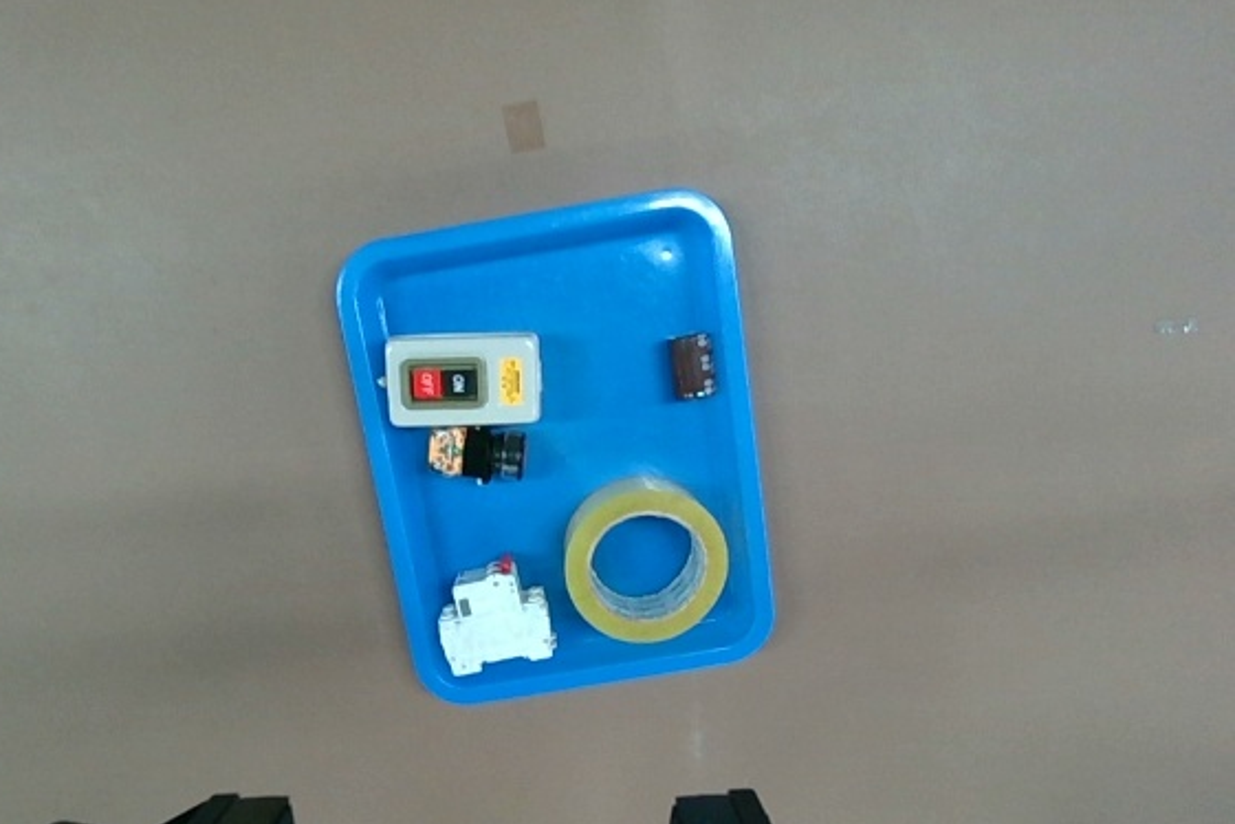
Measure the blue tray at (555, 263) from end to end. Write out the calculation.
Real span ≈ 33.1 cm
Edges: (524, 214), (606, 681)
Apparent span = √((606 − 524)² + (681 − 214)²) = 474 px
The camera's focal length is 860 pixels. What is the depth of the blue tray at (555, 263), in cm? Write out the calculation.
Depth = focal length × real span / apparent span = 860 × 33.1 / 474 = 60.1 cm
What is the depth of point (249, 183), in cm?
57.3
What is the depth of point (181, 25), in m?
0.550
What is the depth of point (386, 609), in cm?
64.5
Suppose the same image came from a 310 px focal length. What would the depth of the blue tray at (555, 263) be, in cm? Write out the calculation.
Depth = focal length × real span / apparent span = 310 × 33.1 / 474 = 21.6 cm
